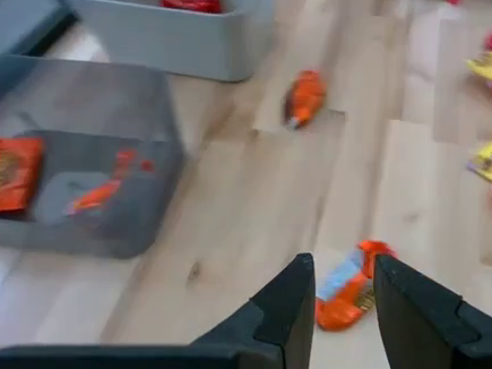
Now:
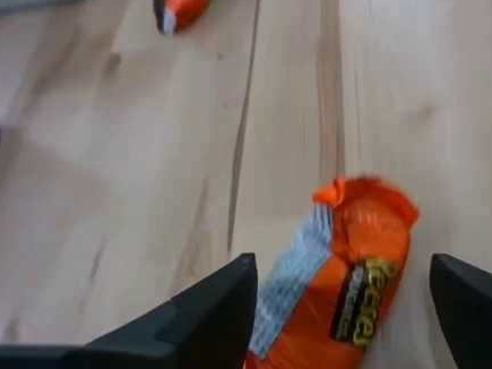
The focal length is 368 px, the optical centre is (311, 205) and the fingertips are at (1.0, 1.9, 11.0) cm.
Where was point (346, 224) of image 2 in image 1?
[369, 261]
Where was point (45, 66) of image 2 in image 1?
[212, 122]
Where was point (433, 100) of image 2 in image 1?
[419, 212]
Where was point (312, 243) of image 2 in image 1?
[353, 264]
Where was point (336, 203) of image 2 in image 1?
[367, 250]
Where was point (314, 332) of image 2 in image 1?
[347, 299]
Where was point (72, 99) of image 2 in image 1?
[228, 149]
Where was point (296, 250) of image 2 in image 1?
[346, 265]
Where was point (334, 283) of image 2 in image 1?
[360, 282]
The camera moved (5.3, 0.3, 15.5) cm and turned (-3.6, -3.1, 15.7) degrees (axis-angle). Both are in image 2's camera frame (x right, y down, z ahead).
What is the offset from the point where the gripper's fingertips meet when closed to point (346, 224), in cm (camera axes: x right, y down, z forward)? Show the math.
Match in image 1: (369, 261)
Lens distortion: small
Corrected for the turn = (369, 261) rotated by (3.6, 3.1, -15.7) degrees = (399, 218)
Disparity in x = 399 - 346 = 53 px
Pixels from centre = 399 - 311 = 88 px
Depth = (focal length · move right - pixels from centre · move ahead) / disparity = (368 · 5.3 - 88 · 15.5) / 53 = (1950.4 - 1364) / 53 = 586.4 / 53 = 11.1 cm
Right of the camera = (x - centre x) · depth / focal length = (346 - 311) · 11.1 / 368 = 1.1 cm
Down from the camera = (y - centre y) · depth / focal length = (224 - 205) · 11.1 / 368 = 0.6 cm
From the fingertips = (right, down, depth) - fingertips = (1.1, 0.6, 11.1) - (1.0, 1.9, 11.0) = (0.1, -1.3, 0.1) cm
Between the fingers? maybe
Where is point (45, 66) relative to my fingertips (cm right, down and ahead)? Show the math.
Match in image 1: (212, 122)
Lens distortion: small
Corrected for the turn = (212, 122) rotated by (3.6, 3.1, -15.7) degrees = (210, 126)
Disparity in x = 210 - 45 = 165 px
Pixels from centre = 210 - 311 = -101 px
Depth = (focal length · move right - pixels from centre · move ahead) / disparity = (368 · 5.3 - (-101) · 15.5) / 165 = (1950.4 - (-1565.5)) / 165 = 3515.9 / 165 = 21.3 cm
Right of the camera ≈ -15.6 cm
Down from the camera ≈ -8.2 cm
From the fingertips = (right, down, depth) - fingertips = (-15.6, -8.2, 21.3) - (1.0, 1.9, 11.0) = (-16.6, -10.1, 10.3) cm
Between the fingers? no
